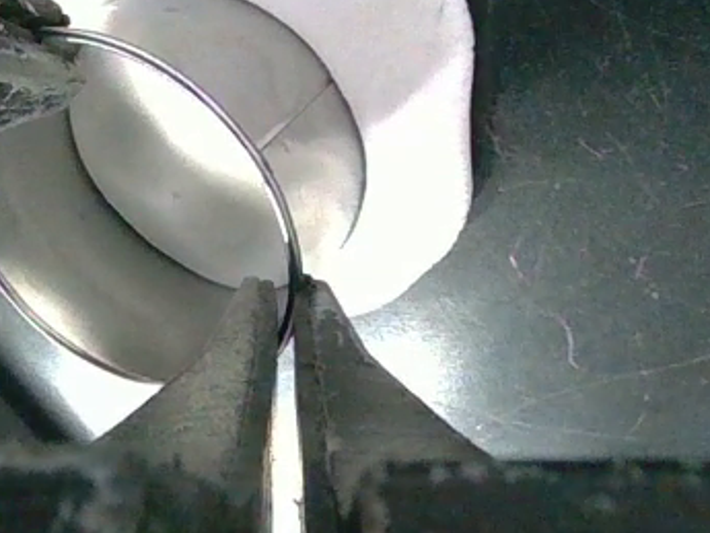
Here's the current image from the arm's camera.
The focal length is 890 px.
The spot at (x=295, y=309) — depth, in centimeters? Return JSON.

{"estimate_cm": 13.4}

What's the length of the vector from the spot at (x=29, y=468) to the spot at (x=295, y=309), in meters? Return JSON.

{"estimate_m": 0.099}

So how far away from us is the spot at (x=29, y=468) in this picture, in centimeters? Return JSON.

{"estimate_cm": 3.5}

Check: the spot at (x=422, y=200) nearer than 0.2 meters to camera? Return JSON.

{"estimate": true}

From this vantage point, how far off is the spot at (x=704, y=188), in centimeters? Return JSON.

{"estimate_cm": 14.2}

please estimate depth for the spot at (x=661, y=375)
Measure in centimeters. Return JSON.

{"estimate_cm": 16.4}

